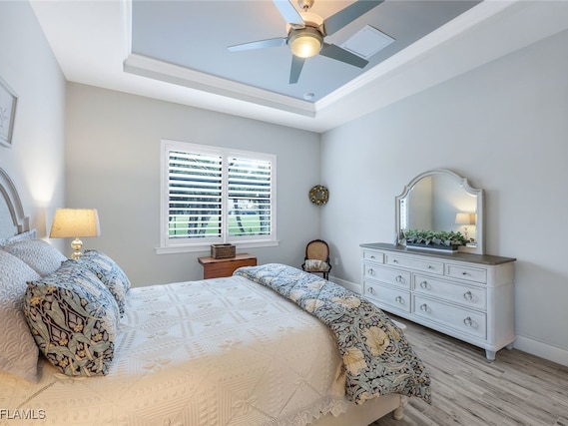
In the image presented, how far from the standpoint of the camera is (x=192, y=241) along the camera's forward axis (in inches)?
164

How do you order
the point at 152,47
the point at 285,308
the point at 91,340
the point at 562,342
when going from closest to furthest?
1. the point at 91,340
2. the point at 285,308
3. the point at 562,342
4. the point at 152,47

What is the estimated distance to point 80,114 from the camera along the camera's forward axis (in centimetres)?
350

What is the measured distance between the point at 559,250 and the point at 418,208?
4.60 ft

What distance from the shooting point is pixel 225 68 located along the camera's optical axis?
337cm

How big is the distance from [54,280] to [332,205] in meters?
4.19

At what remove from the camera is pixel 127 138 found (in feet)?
12.3

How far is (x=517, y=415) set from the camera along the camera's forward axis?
1806mm

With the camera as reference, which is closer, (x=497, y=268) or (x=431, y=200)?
(x=497, y=268)

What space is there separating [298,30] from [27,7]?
1973mm

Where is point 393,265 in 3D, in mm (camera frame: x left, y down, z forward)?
(-1310, 628, 3335)

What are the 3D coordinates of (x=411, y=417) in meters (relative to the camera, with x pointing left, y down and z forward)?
(-0.84, 1.34, 1.83)

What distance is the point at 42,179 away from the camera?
2558 mm

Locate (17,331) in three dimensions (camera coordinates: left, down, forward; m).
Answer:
(0.96, 0.43, 1.06)

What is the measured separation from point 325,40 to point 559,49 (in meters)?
2.07

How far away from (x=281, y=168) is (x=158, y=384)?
3.99 m

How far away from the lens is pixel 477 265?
2.53 meters

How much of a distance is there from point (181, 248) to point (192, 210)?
57 cm

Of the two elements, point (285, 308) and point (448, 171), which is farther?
point (448, 171)

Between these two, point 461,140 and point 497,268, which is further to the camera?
point 461,140

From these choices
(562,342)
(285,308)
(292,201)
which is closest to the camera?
(285,308)

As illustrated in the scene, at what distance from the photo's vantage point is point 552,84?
2.45m

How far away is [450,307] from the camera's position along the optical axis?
2754 mm
